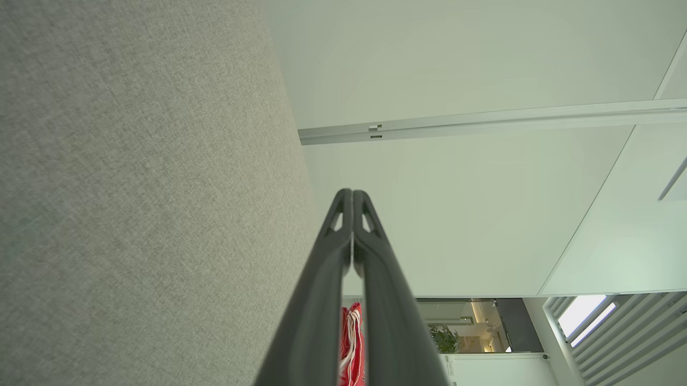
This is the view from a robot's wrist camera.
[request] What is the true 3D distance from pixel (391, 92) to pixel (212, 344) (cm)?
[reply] 64.3 cm
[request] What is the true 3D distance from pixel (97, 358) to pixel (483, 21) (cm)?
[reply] 75.3 cm
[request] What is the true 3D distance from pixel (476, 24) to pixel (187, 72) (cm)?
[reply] 62.2 cm
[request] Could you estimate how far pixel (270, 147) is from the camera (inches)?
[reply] 11.7 in
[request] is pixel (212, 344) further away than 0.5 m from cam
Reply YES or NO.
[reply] NO
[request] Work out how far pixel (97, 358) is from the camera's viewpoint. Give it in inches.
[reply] 4.6 in
